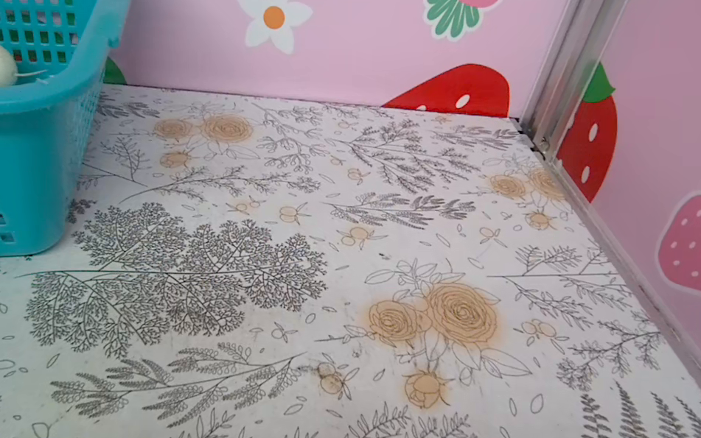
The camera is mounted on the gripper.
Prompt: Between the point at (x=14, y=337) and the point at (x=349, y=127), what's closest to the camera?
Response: The point at (x=14, y=337)

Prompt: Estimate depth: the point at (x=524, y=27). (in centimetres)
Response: ~47.2 centimetres

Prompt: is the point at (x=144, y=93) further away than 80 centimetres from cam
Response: No

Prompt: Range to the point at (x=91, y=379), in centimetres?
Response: ~21.3 centimetres

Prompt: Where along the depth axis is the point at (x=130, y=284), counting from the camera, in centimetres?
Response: ~25.5 centimetres

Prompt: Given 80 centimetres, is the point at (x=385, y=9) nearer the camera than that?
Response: Yes

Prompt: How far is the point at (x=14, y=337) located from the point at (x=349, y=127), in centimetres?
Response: ~28.1 centimetres

